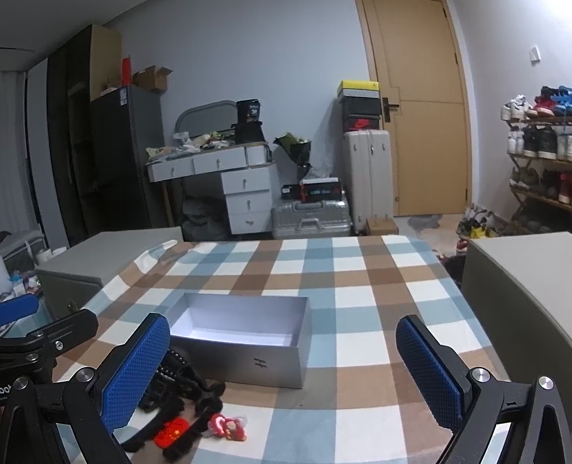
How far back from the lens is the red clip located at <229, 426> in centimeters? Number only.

19.9

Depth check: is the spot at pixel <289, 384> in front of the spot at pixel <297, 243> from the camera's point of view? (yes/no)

Yes.

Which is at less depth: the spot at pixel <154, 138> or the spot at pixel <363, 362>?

spot at pixel <363, 362>

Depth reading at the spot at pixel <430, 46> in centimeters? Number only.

170.2

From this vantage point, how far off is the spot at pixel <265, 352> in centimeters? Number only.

24.7

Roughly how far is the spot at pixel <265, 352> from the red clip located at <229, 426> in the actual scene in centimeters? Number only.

8.4

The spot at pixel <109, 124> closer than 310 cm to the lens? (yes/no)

Yes.

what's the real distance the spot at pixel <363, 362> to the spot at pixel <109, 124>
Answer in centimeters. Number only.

236.2

